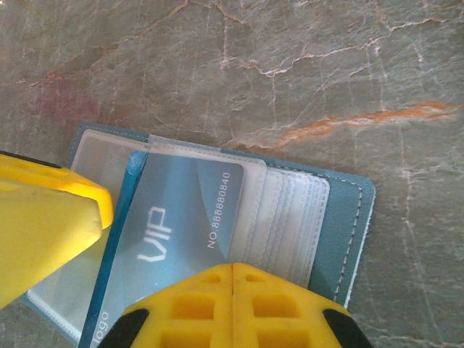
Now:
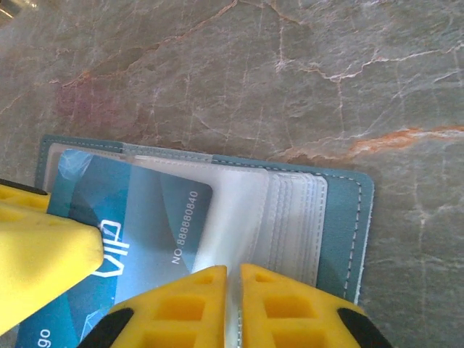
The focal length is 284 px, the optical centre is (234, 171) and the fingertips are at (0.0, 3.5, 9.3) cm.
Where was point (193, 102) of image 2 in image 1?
[148, 99]
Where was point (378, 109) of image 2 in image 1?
[304, 101]
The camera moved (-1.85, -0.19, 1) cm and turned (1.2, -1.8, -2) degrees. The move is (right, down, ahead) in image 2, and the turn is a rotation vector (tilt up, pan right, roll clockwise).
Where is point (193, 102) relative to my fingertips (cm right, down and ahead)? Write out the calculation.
Match in image 1: (148, 99)
Lens distortion: small
Corrected for the turn = (148, 99) rotated by (-1.2, 1.8, 2) degrees = (160, 103)
Parallax in x = 160 - 193 = -33 px
Pixels from centre = 160 - 234 = -74 px
Depth = (focal length · move right - pixels from centre · move ahead) / parallax = (284 · (-1.85) - (-74) · 1) / (-33) = (-525.4 - (-74)) / (-33) = -451.4 / (-33) = 13.7 cm
Right of the camera = (x - centre x) · depth / focal length = (193 - 234) · 13.7 / 284 = -2.0 cm
Down from the camera = (y - centre y) · depth / focal length = (102 - 171) · 13.7 / 284 = -3.3 cm
From the fingertips = (right, down, depth) - fingertips = (-2.0, -3.3, 13.7) - (0.0, 3.5, 9.3) = (-2.0, -6.8, 4.4) cm
Between the fingers? no
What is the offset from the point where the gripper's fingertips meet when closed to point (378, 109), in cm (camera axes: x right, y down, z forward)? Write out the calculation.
Match in image 1: (304, 101)
Lens distortion: small
Corrected for the turn = (304, 101) rotated by (-1.2, 1.8, 2) degrees = (315, 109)
Parallax in x = 315 - 378 = -63 px
Pixels from centre = 315 - 234 = 81 px
Depth = (focal length · move right - pixels from centre · move ahead) / parallax = (284 · (-1.85) - 81 · 1) / (-63) = (-525.4 - 81) / (-63) = -606.4 / (-63) = 9.6 cm
Right of the camera = (x - centre x) · depth / focal length = (378 - 234) · 9.6 / 284 = 4.9 cm
Down from the camera = (y - centre y) · depth / focal length = (109 - 171) · 9.6 / 284 = -2.1 cm
From the fingertips = (right, down, depth) - fingertips = (4.9, -2.1, 9.6) - (0.0, 3.5, 9.3) = (4.9, -5.6, 0.3) cm
Between the fingers? no
